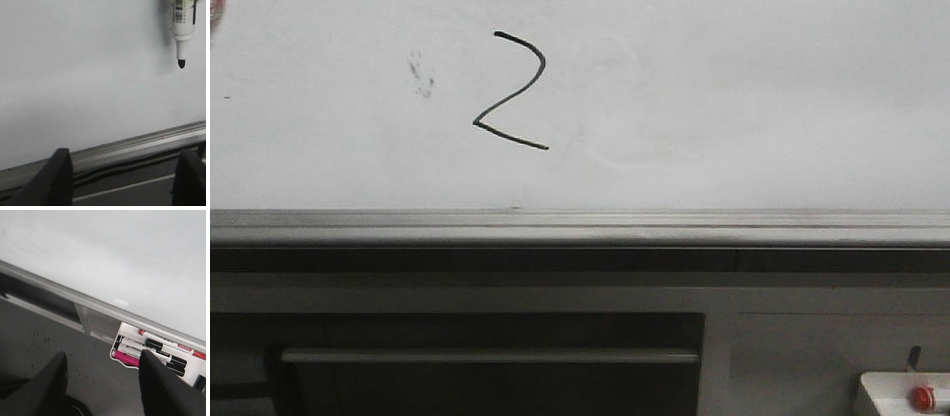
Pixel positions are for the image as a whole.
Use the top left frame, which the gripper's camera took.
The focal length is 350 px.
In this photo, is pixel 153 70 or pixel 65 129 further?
pixel 65 129

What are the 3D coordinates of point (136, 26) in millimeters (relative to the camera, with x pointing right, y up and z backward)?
(21, 48, -214)

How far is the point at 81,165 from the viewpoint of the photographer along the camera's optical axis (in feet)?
0.929

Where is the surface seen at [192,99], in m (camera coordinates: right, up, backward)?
(0.067, 0.003, -0.260)

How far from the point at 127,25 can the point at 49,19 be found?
47 millimetres

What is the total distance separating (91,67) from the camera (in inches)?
9.07

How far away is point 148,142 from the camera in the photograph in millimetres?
280

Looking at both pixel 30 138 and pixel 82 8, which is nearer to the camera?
pixel 82 8

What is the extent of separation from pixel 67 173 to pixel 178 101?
17.3 cm

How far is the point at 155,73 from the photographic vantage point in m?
0.240

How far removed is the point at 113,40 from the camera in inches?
8.62

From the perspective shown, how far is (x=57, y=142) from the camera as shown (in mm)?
273

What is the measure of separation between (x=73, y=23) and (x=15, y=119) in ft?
0.280

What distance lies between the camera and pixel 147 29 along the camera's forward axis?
0.216m

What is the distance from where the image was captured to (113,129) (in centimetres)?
27.3

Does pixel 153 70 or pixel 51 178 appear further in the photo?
pixel 153 70

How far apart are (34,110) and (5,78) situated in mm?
32
